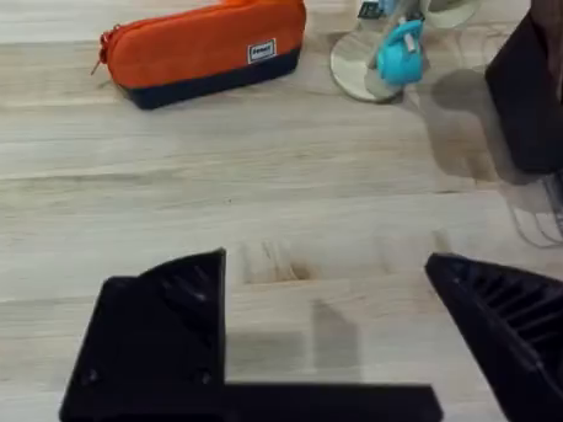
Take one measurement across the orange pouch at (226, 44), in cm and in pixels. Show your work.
True size ≈ 23.3 cm
Edges: (109, 73), (305, 26)
Size in the image = √((305 − 109)² + (73 − 26)²) = 202 px
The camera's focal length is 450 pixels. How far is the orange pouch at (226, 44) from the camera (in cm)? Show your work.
Depth = focal length × true size / size in the image = 450 × 23.3 / 202 = 51.9 cm
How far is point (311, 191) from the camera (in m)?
0.522
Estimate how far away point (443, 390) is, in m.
0.463
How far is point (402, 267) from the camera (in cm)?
49.9
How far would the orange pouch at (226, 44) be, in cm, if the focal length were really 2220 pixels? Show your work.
Depth = focal length × true size / size in the image = 2220 × 23.3 / 202 = 256.1 cm
